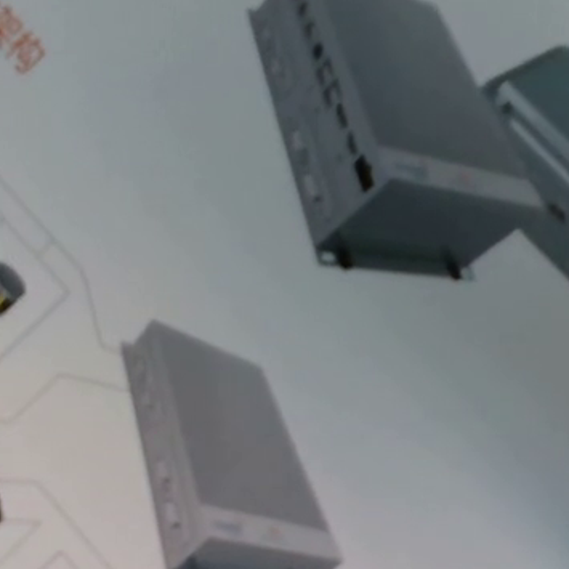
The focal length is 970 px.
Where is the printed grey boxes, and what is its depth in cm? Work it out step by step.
Location: (382, 119)
Opposite edges: (292, 172), (465, 65)
Size in pixels = √((465 - 292)² + (172 - 65)²) = 203 px
Real size ≈ 3.0 cm
Depth = focal length · real size / size in pixels = 970 · 3.0 / 203 = 14.3 cm
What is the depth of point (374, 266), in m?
0.14
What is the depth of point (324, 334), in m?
0.14
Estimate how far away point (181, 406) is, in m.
0.14
